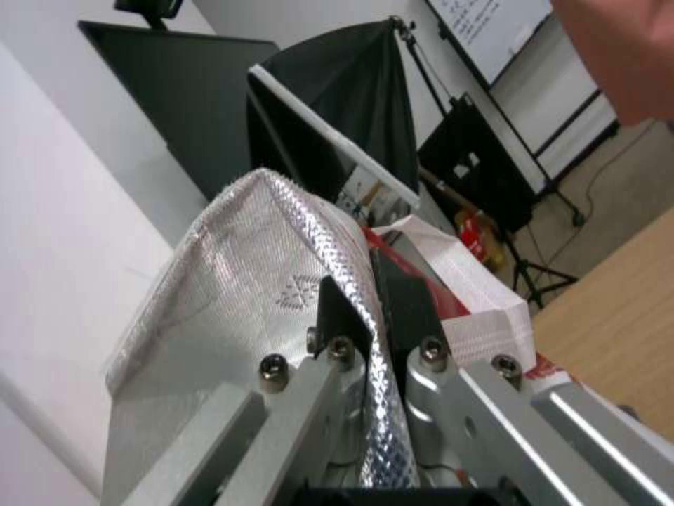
**How far is pixel (604,277) from me, looking through this camera, in m? No need to be exact.**
approx. 0.6 metres

**Range to pixel (243,78), in m? No need to be exact.**
approx. 1.1 metres

**Would you say pixel (439,201) is behind pixel (653,280), depth-wise, from the camera's view?**
yes

